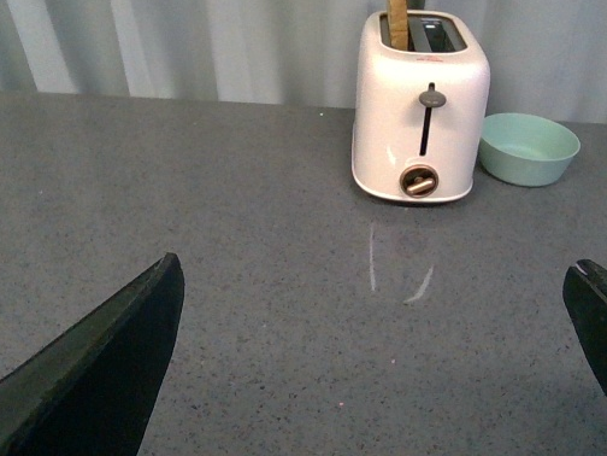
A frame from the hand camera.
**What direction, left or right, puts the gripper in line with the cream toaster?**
Right!

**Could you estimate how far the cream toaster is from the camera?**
Approximately 43.0 cm.

